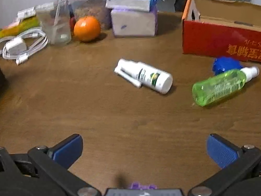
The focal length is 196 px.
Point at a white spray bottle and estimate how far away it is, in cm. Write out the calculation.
Pixel: (143, 76)
Endpoints: (139, 87), (147, 64)
Apparent span = sqrt((147 - 139)^2 + (87 - 64)^2) = 24 px
Physical span: about 3.8 cm
Distance from the camera = focal length * physical span / apparent span = 196 * 3.8 / 24 = 31.0 cm
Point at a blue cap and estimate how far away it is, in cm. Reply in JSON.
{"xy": [226, 64], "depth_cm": 31.3}
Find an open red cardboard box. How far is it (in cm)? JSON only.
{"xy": [253, 45], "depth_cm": 32.0}
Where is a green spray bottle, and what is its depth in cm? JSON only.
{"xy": [221, 84], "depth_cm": 25.8}
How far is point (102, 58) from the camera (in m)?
0.383
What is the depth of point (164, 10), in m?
2.868
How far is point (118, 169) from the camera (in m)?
0.201
